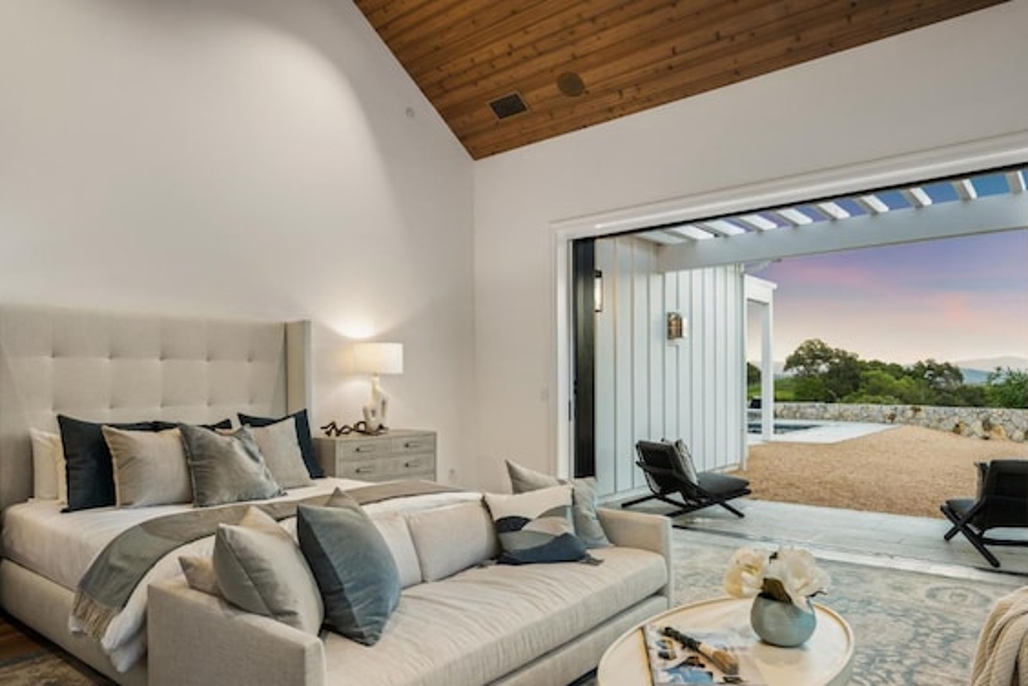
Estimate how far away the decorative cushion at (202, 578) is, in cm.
210.6
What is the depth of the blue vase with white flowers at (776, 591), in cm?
204.3
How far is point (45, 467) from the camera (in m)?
3.56
